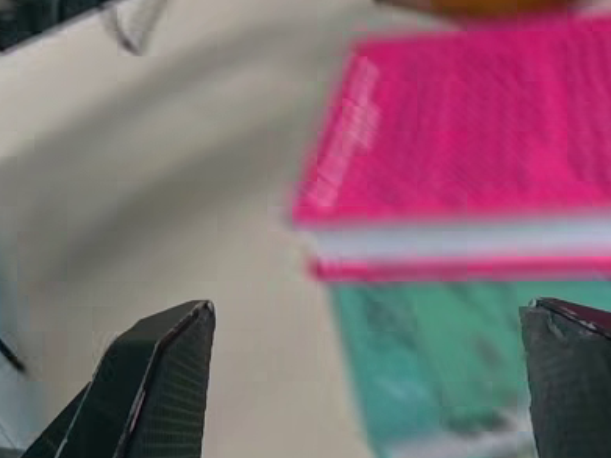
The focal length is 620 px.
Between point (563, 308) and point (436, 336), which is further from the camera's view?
point (436, 336)

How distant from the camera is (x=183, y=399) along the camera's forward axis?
82mm

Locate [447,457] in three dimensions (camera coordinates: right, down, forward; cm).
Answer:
(4.9, 7.8, 20.8)

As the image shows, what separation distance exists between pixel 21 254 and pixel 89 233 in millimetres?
45

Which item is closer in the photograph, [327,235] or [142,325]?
[142,325]

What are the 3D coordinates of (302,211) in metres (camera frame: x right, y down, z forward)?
(-0.001, -0.007, 0.249)

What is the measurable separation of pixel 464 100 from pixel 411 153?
42 mm

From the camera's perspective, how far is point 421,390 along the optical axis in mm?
224

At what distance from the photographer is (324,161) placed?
27.0 cm

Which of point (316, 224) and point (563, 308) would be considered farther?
point (316, 224)

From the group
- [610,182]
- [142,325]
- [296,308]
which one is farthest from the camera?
[296,308]

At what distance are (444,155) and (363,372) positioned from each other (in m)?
0.09

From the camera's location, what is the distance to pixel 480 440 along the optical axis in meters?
0.21

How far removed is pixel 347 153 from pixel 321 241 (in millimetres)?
45

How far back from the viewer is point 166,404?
0.07 meters

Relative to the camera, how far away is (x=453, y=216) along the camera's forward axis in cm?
22.5

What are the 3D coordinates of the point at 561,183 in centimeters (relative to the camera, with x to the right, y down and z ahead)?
(9.2, -1.6, 22.3)

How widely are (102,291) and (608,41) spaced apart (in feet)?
0.91

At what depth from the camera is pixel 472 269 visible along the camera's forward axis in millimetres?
241

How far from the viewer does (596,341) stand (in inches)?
2.99

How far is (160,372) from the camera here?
2.88 inches

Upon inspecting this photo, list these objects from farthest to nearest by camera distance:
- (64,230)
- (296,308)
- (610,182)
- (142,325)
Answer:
(64,230) → (296,308) → (610,182) → (142,325)

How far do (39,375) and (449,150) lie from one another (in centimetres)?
21.8
